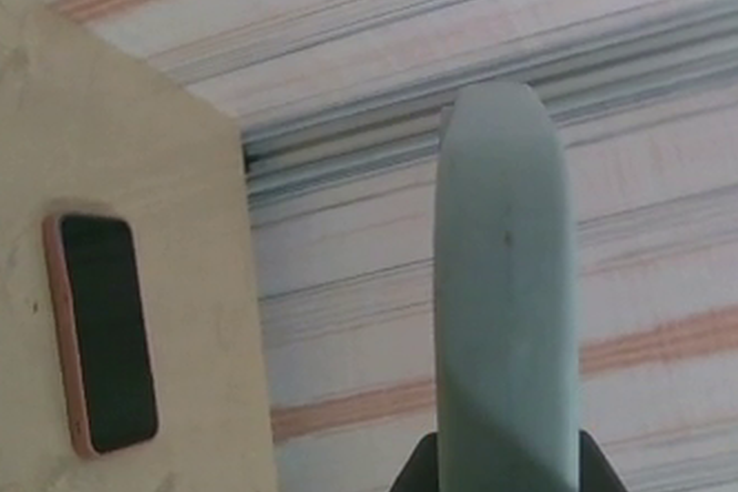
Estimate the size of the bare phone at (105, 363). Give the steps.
True span: about 14.6 cm
Edge pixels: (85, 214), (117, 449)
Span in pixels = sqrt((117 - 85)^2 + (449 - 214)^2) = 237 px
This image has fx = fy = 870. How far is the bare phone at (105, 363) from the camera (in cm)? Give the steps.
Depth = focal length * true span / span in pixels = 870 * 14.6 / 237 = 53.6 cm
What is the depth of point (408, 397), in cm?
78.1
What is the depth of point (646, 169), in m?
0.79
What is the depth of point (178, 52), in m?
0.67
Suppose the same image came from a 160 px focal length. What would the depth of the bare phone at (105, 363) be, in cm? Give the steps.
Depth = focal length * true span / span in pixels = 160 * 14.6 / 237 = 9.9 cm
